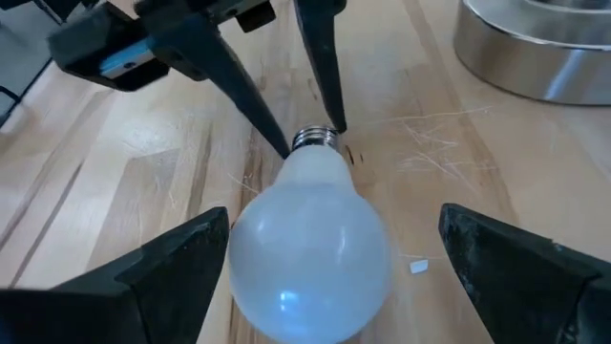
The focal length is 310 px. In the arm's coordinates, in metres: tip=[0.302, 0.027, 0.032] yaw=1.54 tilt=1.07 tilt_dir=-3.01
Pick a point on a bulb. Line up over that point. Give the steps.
Bulb: pixel (310, 249)
Where the gripper would land: (335, 225)
Error right in the image ≈ -0.007 m
Error up in the image ≈ -0.013 m
Image right, in the arm's axes = (cos(yaw), sin(yaw)) = (cos(1.54), sin(1.54)) = (0.031, 1.000)
Image up, in the arm's axes = (-sin(yaw), cos(yaw)) = (-1.000, 0.031)
Move = error right * image right + error up * image up = -0.007 * (0.031, 1.000) + (-0.013) * (-1.000, 0.031) = (0.013, -0.007) m
Target = tip + move = (0.302, 0.027) + (0.013, -0.007) = (0.315, 0.020) m
Distance to move = sqrt(0.013^2 + (-0.007)^2) = 0.015 m
Lined up already (within 0.02 m)? 0.015 < 0.02, so yes
